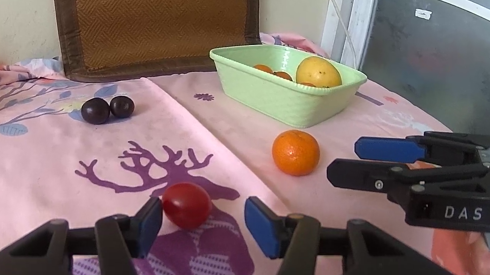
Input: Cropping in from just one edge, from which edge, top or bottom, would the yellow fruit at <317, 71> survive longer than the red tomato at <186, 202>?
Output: bottom
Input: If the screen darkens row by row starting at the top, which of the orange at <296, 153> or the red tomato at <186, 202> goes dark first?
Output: the orange
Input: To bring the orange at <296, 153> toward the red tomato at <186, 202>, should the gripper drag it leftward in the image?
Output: yes
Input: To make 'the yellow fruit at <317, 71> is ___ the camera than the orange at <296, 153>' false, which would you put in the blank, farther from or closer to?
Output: closer to
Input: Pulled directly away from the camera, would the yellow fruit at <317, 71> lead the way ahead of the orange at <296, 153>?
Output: yes
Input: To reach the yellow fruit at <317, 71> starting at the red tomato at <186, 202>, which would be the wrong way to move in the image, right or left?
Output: left
